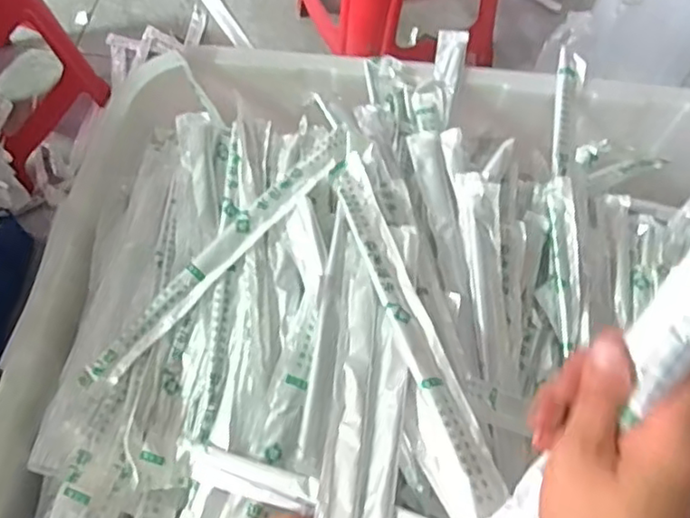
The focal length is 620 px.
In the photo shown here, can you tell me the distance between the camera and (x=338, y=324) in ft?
1.443

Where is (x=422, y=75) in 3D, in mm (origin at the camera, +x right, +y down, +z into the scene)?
(73, -176, 589)

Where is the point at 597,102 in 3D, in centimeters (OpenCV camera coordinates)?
(23.6, -14.8, 59.5)

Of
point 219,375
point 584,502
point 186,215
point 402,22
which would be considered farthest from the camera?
point 402,22

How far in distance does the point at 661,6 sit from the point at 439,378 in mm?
593

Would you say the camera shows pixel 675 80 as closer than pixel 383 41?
Yes

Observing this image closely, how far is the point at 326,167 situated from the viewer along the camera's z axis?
0.499 meters

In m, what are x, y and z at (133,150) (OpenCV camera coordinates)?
(-0.205, -0.105, 0.581)

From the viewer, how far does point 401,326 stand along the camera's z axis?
429mm

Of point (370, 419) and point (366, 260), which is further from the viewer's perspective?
point (366, 260)

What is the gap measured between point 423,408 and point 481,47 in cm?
83.2

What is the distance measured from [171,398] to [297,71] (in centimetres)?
32.9

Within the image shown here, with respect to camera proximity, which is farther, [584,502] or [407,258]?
[407,258]

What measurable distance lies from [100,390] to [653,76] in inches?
29.40

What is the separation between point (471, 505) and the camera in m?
0.367

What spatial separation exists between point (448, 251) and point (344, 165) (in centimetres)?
10.9

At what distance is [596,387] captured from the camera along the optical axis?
282 millimetres

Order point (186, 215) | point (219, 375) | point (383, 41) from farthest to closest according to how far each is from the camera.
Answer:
point (383, 41) → point (186, 215) → point (219, 375)

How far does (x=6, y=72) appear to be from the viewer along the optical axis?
3.606ft

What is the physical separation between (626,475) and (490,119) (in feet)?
1.483

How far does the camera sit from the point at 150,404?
0.437 meters

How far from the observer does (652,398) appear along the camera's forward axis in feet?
0.864

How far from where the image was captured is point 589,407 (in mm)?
278
